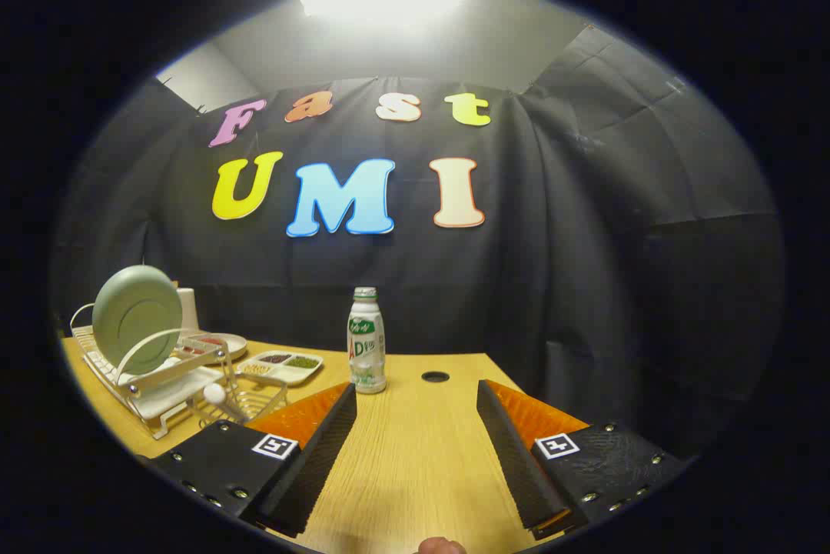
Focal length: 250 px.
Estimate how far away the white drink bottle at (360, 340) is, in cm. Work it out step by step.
Physical span ≈ 5.7 cm
Opposite edges: (347, 341), (384, 339)
Span in the image = √((384 - 347)² + (341 - 339)²) = 37 px
Distance from the camera = focal length × physical span / span in the image = 250 × 5.7 / 37 = 38.5 cm
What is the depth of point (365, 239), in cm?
72.0
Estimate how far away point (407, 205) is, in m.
0.733
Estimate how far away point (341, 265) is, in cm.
71.2
